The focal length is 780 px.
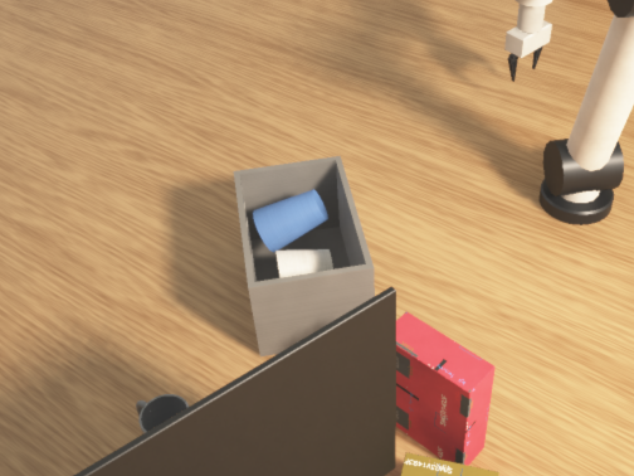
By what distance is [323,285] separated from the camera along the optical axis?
1.246m

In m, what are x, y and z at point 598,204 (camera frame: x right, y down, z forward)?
(0.548, -0.065, 1.512)

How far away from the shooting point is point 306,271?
4.530 feet

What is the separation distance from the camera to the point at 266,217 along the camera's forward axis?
4.576 ft

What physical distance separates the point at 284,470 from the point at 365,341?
0.582 feet

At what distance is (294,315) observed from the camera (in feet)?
4.211

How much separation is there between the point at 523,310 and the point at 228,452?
74.1cm

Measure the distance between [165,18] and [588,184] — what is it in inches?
53.40

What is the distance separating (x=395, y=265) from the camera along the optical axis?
1477 mm

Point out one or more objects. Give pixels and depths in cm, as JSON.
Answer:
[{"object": "box", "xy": [440, 392], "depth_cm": 107.1}, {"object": "cup", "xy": [289, 219], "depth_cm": 138.6}]

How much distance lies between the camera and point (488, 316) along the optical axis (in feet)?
4.495

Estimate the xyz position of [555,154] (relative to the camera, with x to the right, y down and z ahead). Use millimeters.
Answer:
(456, -160, 1481)

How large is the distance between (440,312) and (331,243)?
0.878ft

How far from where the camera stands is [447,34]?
2.102 metres

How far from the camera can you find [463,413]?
105.9cm
